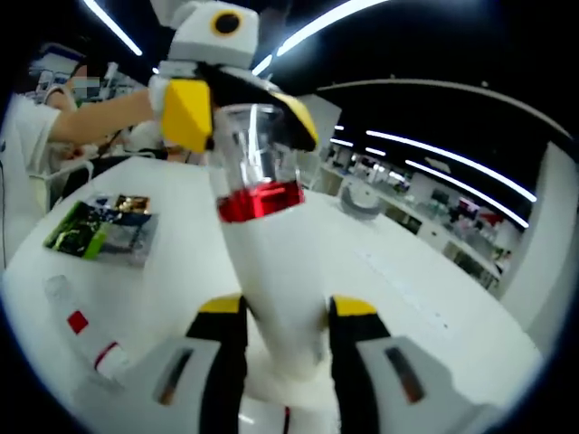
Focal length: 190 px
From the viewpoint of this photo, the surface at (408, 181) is 433.8cm away.
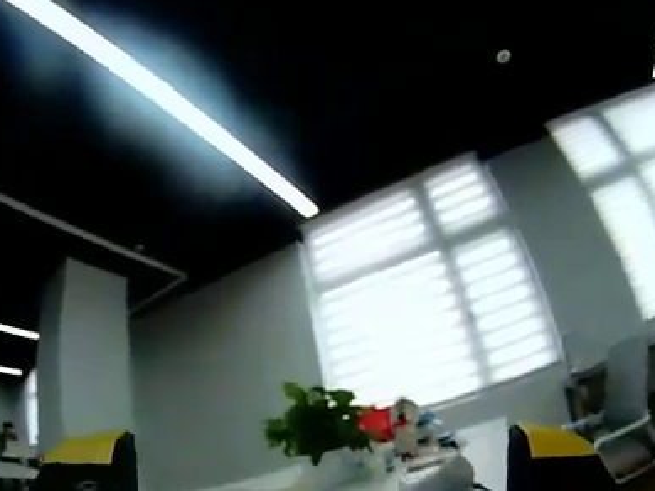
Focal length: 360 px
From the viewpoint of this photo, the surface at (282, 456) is 243.9cm away.
